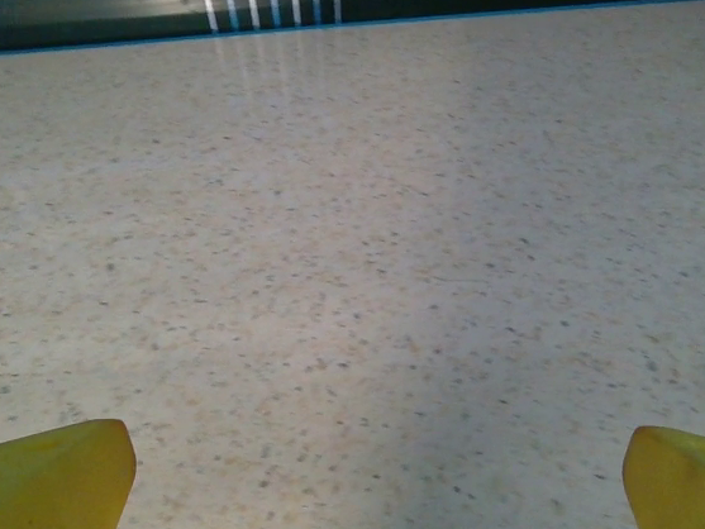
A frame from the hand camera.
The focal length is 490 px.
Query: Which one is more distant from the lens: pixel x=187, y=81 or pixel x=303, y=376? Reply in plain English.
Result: pixel x=187, y=81
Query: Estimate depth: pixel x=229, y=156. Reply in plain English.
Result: Depth: 30.7 cm.
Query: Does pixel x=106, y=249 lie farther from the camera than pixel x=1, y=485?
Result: yes
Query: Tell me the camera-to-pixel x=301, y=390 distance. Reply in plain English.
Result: About 20.4 cm.
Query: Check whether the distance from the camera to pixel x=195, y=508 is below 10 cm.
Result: no
